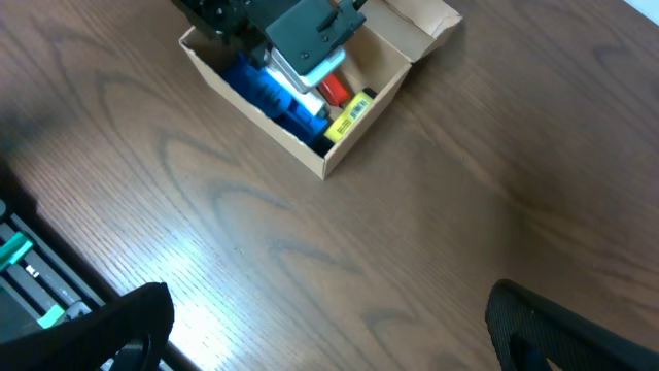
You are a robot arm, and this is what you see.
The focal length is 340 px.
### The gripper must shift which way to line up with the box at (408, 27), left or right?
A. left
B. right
B

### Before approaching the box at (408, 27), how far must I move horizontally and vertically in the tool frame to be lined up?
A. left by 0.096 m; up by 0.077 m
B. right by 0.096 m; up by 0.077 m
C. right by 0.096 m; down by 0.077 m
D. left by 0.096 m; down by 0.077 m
B

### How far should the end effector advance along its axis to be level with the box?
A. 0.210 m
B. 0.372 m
B

